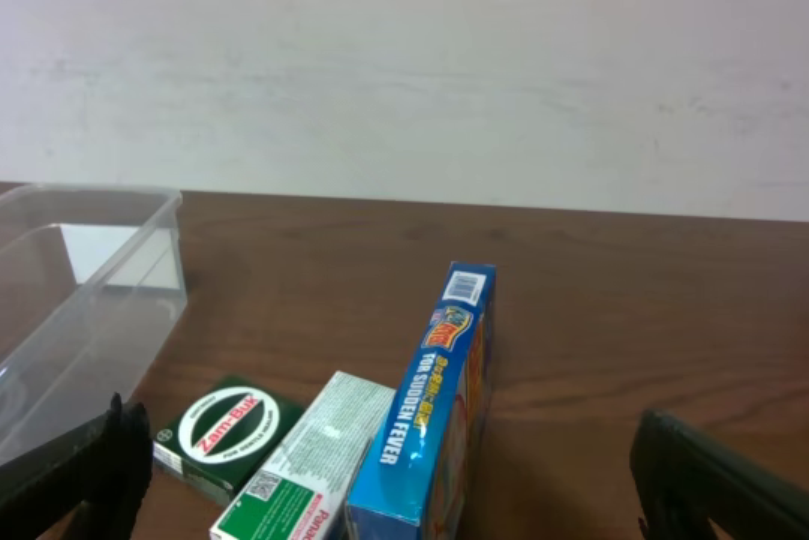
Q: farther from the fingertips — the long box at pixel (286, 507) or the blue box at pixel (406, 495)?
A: long box
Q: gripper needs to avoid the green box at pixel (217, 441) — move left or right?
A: right
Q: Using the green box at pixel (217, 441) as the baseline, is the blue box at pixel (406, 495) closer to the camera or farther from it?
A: closer
